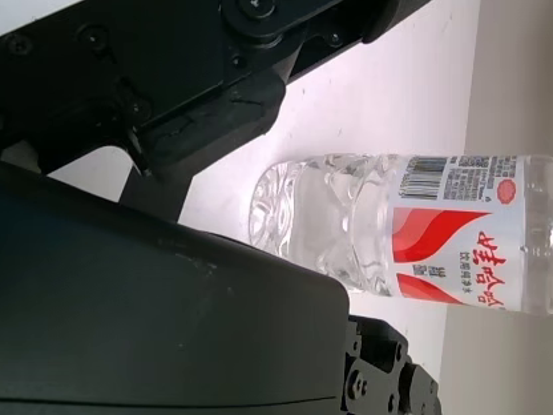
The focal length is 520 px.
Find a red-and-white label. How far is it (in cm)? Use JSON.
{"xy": [455, 208], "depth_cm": 19.0}
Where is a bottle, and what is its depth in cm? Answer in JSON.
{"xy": [523, 234], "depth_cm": 17.8}
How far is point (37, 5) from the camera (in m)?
0.14
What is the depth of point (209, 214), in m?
0.20
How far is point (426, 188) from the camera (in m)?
0.20
